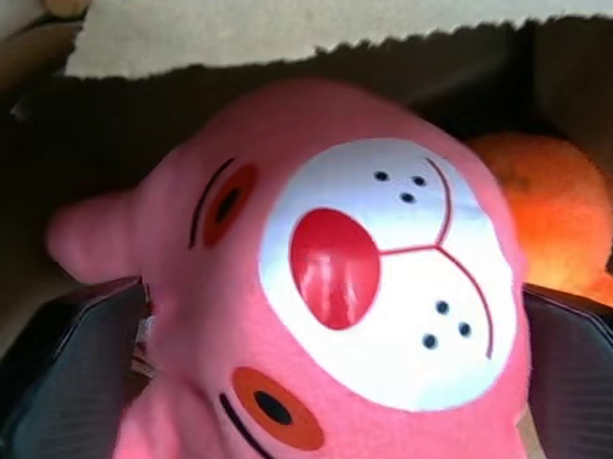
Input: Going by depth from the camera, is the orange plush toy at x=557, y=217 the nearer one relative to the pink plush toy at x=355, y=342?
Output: No.
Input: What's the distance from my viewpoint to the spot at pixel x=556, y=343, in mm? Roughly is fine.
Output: Around 85mm.
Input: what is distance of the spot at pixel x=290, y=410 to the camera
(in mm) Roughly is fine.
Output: Depth: 71mm.
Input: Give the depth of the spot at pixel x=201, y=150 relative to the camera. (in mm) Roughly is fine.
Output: Maybe 97mm.
